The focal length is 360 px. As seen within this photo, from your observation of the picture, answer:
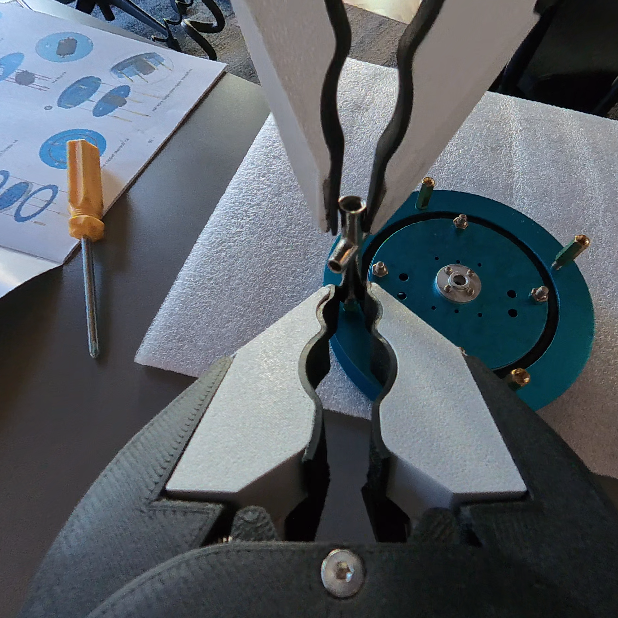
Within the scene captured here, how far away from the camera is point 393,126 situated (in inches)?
3.68

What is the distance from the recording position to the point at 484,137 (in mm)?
247

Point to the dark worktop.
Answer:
[16, 426]

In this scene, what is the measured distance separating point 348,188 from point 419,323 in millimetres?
144

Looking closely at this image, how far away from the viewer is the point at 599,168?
0.226 meters

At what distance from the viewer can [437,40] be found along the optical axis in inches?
2.92

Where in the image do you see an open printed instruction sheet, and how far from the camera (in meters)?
[16,85], 0.298 meters

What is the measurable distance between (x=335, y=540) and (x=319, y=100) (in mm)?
148

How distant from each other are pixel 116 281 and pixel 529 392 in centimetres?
21.0

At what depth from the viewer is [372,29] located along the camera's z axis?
171.3 cm

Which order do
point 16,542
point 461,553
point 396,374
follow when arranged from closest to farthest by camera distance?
1. point 461,553
2. point 396,374
3. point 16,542

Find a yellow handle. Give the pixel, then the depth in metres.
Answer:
(81, 188), 0.224 metres

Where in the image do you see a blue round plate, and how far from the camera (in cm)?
(473,300), 15.0 cm

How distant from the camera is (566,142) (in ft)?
0.800

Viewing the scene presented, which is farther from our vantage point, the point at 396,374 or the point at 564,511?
the point at 396,374

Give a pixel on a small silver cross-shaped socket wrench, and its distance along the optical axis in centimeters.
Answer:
[348, 237], 11.9 centimeters

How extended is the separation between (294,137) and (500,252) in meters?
0.118

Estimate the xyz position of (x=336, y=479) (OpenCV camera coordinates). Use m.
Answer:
(0.012, 0.071, 0.148)

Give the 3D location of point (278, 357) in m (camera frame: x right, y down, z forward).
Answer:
(-0.007, 0.013, 0.097)

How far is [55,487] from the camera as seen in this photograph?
16.0cm

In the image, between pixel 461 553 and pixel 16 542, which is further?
pixel 16 542

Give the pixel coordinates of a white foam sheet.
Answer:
(599, 179)

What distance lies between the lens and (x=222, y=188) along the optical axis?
0.241 m
